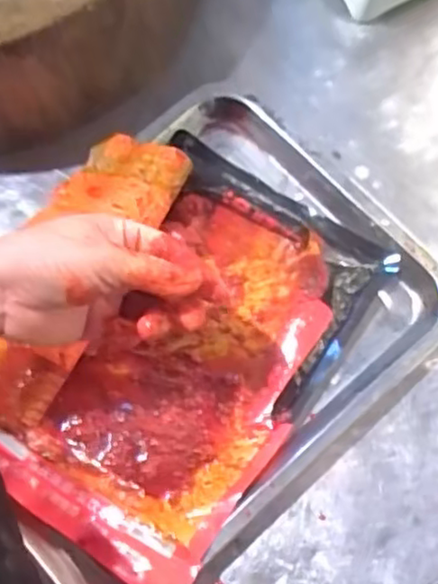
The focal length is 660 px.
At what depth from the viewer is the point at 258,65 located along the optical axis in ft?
1.82

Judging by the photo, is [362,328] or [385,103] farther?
[385,103]

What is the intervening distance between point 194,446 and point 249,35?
341 mm

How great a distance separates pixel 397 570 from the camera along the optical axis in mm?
430

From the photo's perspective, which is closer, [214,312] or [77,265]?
[77,265]

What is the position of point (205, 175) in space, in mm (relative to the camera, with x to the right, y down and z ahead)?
(-12, -85, 510)

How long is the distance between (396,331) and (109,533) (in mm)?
245

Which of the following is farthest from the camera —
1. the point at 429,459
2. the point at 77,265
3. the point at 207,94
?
the point at 207,94

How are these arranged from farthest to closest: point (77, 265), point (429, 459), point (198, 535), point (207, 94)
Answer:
1. point (207, 94)
2. point (429, 459)
3. point (198, 535)
4. point (77, 265)

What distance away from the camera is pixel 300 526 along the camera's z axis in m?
0.43

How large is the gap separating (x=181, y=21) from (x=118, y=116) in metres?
0.09

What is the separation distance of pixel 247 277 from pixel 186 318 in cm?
12.0

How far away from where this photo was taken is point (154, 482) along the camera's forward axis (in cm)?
43.2

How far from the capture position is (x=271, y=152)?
1.718 feet

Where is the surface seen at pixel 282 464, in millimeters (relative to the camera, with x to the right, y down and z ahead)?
(42, 115, 426)

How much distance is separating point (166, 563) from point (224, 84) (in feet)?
1.18

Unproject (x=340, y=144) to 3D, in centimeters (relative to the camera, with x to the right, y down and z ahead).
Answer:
(9.2, -11.1, 53.7)

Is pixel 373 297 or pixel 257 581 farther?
pixel 373 297

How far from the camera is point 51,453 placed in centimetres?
43.3

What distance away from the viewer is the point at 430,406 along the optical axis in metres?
0.47

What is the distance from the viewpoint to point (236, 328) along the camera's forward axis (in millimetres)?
481

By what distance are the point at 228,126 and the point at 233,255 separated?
0.336 ft

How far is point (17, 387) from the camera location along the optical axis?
42.2 cm
